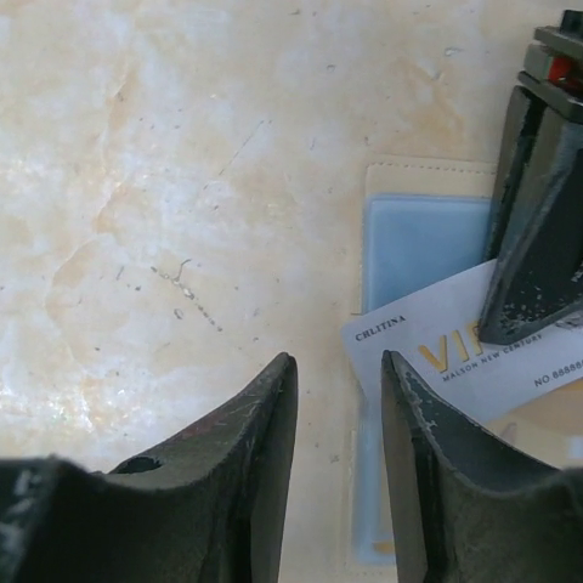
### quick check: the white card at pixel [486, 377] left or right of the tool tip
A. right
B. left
A

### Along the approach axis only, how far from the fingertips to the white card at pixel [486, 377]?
17 mm

